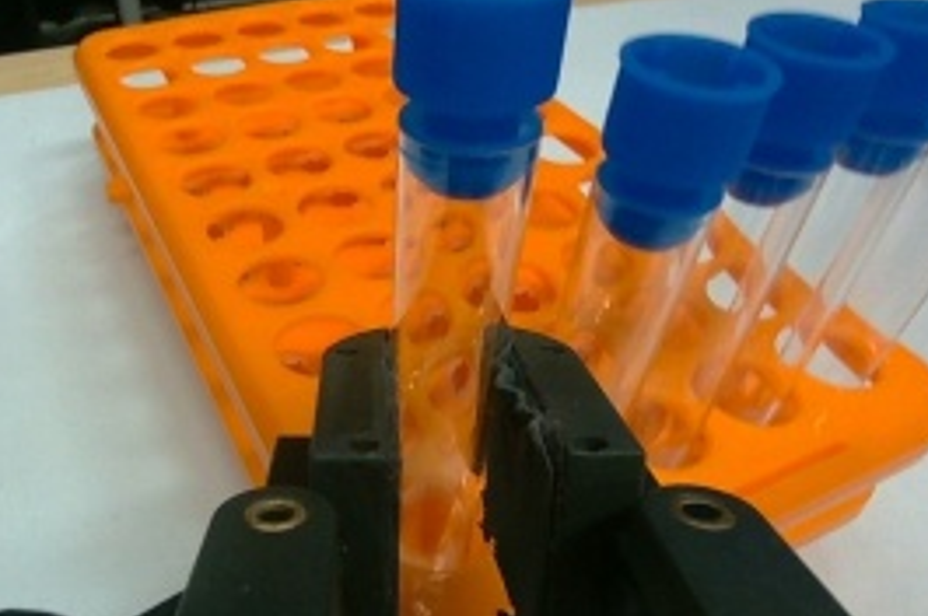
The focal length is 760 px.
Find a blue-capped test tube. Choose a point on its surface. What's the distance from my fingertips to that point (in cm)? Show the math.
Where the fingertips would meet: at (436, 422), depth ~ 11.4 cm
Blue-capped test tube: at (698, 85), depth ~ 8.0 cm
Ahead = object depth - fingertip depth = 8.0 - 11.4 = -3.4 cm
Right of the fingertips ~ 2.5 cm
Down from the fingertips ~ -3.8 cm
Total distance = sqrt(ahead**2 + right**2 + down**2) = sqrt((-3.4)**2 + 2.5**2 + (-3.8)**2) = 5.7 cm
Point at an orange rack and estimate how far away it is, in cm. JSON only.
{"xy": [243, 99], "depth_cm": 23.4}
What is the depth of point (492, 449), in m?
0.090
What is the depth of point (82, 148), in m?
0.298
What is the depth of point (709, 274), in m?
0.109
